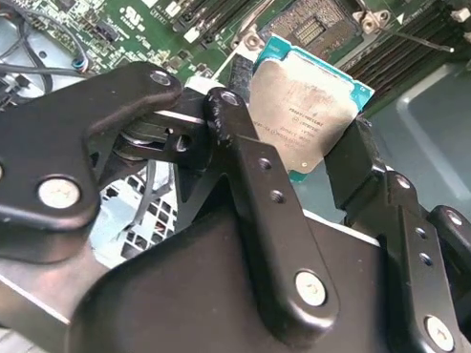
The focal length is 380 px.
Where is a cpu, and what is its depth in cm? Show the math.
Pixel: (302, 114)
Edge pixels: (253, 73), (338, 139)
Span in pixels = sqrt((338 - 253)**2 + (139 - 73)**2) = 108 px
True span ~ 4.2 cm
Distance from the camera = focal length * true span / span in pixels = 380 * 4.2 / 108 = 14.8 cm
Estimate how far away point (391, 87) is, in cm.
30.5
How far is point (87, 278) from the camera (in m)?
0.060
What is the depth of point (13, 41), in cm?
27.9
